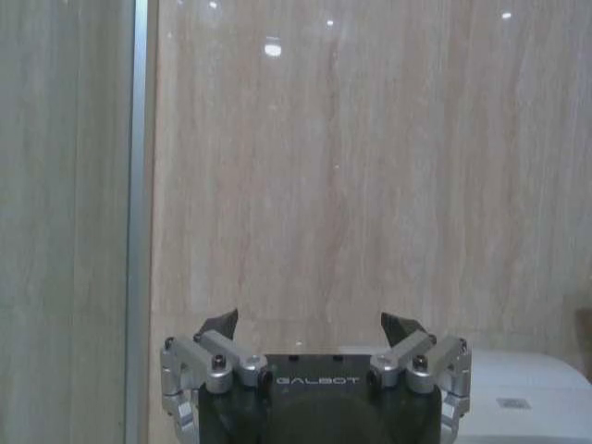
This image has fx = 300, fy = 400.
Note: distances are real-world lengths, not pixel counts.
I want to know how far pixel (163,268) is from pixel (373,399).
about 54.6 cm
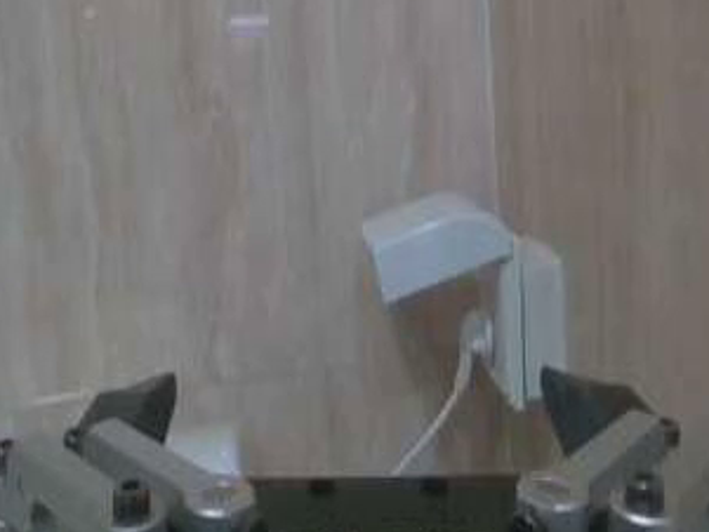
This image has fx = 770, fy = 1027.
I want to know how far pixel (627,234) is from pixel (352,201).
about 26.7 cm
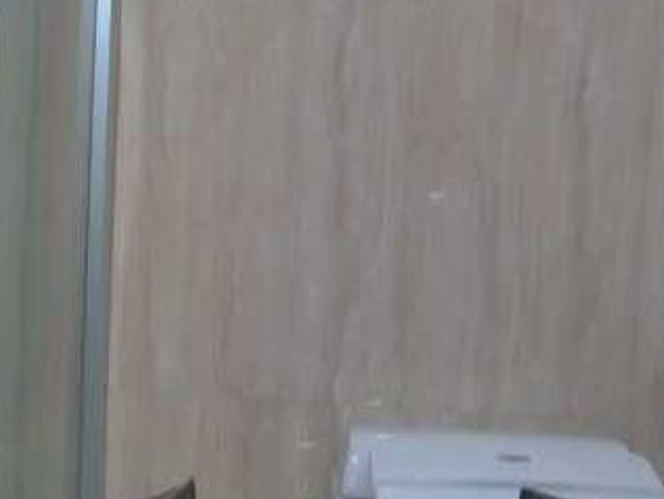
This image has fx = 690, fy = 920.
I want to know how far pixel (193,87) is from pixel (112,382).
about 35.3 cm
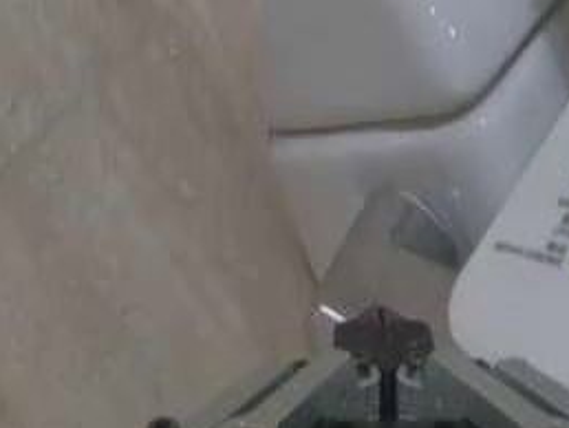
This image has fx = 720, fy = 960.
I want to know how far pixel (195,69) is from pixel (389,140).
about 14.7 cm
